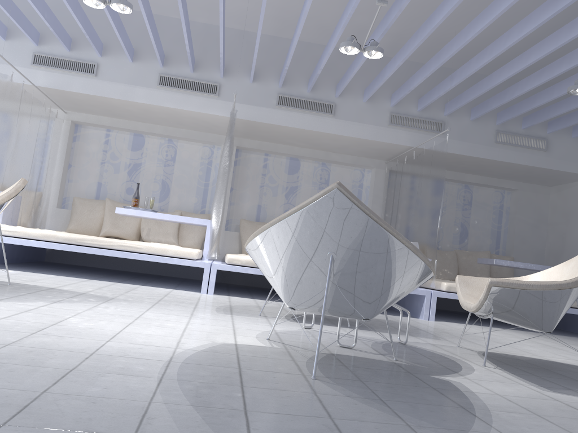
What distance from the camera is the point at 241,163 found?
23.3ft

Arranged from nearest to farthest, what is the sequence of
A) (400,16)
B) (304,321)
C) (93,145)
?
(304,321) → (400,16) → (93,145)

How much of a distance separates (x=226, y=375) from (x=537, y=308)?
5.82ft

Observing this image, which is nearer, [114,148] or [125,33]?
[125,33]

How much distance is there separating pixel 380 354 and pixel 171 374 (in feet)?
4.18

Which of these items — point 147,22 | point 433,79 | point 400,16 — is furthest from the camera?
point 433,79

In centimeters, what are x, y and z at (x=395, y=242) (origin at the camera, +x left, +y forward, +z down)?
(-43, 201, 11)

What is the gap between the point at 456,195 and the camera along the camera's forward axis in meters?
7.49

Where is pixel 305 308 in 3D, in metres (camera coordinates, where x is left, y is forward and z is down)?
(-0.07, 2.20, 0.41)

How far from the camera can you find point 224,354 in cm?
210

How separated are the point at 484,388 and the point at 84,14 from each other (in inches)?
194

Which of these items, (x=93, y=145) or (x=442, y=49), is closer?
(x=442, y=49)

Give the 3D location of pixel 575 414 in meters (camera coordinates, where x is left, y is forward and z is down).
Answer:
(-1.06, 1.84, 0.73)

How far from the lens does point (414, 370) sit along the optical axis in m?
2.30

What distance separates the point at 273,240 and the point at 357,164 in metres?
5.16

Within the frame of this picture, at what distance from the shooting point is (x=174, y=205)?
6.94 metres

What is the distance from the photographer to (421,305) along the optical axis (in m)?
5.08

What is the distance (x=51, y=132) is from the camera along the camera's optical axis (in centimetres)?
618

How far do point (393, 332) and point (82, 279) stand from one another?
9.25ft

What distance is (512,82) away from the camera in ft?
21.1

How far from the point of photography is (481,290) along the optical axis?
332 centimetres

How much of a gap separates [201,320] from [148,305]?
0.55 m

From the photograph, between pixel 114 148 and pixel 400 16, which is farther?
pixel 114 148
